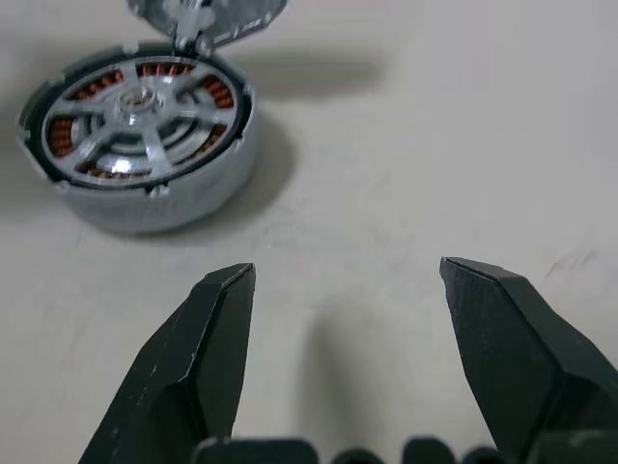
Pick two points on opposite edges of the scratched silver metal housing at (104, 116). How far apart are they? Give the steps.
Physical size ~ 9.1 cm
Opposite edges: (20, 116), (254, 116)
Apparent size = 254 - 20 = 234 px
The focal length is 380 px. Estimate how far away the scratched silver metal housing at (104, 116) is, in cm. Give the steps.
Depth = focal length * physical size / apparent size = 380 * 9.1 / 234 = 14.8 cm
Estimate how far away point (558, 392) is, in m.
0.060
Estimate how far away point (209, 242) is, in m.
0.150
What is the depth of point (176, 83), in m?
0.165
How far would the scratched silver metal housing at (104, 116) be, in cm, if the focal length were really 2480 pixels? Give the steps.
Depth = focal length * physical size / apparent size = 2480 * 9.1 / 234 = 96.4 cm
